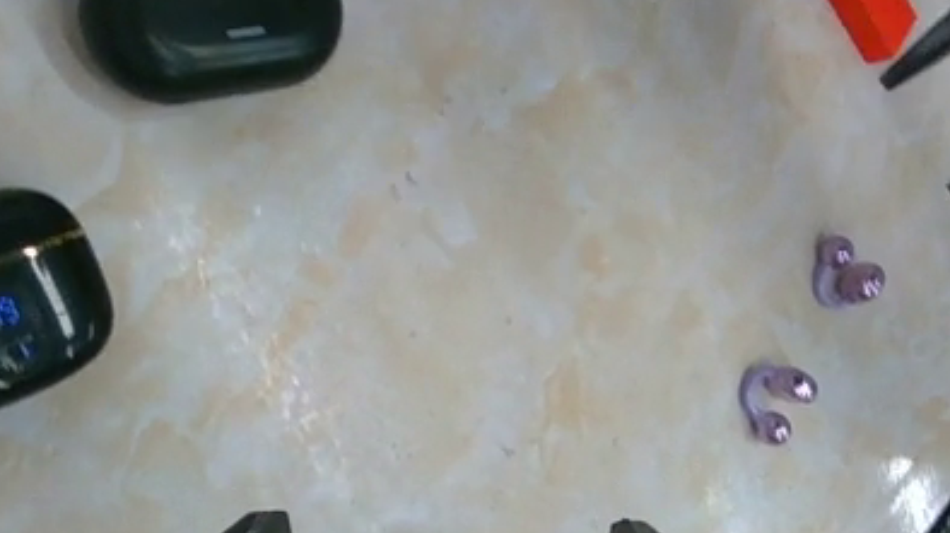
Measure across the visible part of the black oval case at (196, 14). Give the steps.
Physical span ≈ 6.4 cm
Opposite edges: (80, 24), (340, 3)
Span in pixels = √((340 - 80)² + (24 - 3)²) = 261 px
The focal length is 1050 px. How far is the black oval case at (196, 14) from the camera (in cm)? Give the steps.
Distance from the camera = focal length · physical span / span in pixels = 1050 · 6.4 / 261 = 25.7 cm
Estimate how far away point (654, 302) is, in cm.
36.3
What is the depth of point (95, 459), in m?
0.26
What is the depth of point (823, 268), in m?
0.41
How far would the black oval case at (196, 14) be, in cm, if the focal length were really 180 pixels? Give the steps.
Distance from the camera = focal length · physical span / span in pixels = 180 · 6.4 / 261 = 4.4 cm
